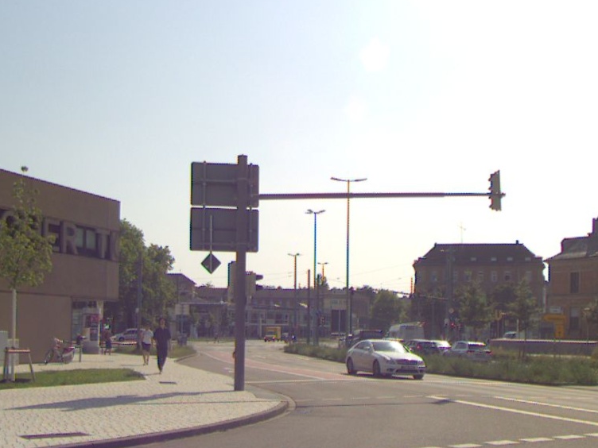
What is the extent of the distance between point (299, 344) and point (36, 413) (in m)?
50.3

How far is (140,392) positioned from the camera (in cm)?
1738

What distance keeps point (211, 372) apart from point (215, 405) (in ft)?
37.0

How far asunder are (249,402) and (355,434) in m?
4.35

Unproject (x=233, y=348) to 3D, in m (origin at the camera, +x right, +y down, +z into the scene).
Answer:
(-1.81, 3.25, 20.99)

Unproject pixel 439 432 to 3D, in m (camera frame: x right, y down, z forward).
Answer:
(2.03, 2.92, 11.26)

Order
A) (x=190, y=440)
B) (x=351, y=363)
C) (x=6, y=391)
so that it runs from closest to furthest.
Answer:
1. (x=190, y=440)
2. (x=6, y=391)
3. (x=351, y=363)

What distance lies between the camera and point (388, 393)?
18.4m

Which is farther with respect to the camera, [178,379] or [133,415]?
[178,379]

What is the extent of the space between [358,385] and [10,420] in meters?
10.8

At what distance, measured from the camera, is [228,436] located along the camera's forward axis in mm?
10604

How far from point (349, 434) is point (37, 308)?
2448 cm

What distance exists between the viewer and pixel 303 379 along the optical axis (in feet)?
77.2

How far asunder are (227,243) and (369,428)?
10.9 metres

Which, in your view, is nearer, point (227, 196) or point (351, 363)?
point (227, 196)

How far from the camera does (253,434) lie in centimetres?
1093

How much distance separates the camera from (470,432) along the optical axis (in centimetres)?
1121

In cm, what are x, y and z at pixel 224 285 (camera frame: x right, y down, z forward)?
(-206, 165, 2144)

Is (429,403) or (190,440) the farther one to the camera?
(429,403)

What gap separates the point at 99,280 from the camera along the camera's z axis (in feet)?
120

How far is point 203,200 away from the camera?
2169cm

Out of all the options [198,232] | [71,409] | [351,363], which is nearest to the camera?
[71,409]

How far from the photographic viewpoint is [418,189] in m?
23.4
